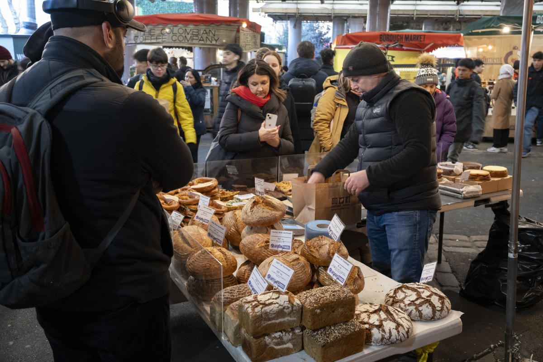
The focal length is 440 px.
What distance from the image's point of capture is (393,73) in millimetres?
2336

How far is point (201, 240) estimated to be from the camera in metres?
2.05

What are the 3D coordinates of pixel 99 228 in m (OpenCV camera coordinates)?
(-0.52, 0.14, 1.33)

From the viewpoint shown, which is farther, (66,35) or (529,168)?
(529,168)

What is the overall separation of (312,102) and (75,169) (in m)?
4.35

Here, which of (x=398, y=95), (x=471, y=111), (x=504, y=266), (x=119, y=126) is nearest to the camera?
(x=119, y=126)

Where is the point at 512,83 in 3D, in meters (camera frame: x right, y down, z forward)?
(5.02, -2.03, 9.26)

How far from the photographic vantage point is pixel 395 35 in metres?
12.1

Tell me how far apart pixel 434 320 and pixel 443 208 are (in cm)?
164

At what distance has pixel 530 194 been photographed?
643 cm

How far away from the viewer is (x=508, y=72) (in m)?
9.30

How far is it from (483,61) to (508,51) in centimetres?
72

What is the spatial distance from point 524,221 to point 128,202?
314 centimetres

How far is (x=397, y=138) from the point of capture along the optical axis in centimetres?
229

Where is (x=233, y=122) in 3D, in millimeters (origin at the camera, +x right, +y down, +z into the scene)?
(-304, -471, 3564)

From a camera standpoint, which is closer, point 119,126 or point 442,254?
point 119,126

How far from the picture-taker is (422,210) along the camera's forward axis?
7.83 feet

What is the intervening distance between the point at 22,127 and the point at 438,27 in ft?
129

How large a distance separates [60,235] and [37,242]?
6 centimetres

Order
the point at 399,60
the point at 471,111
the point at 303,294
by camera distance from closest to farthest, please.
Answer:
the point at 303,294
the point at 471,111
the point at 399,60

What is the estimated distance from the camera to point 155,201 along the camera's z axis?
1479 mm

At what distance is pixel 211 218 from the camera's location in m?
2.33
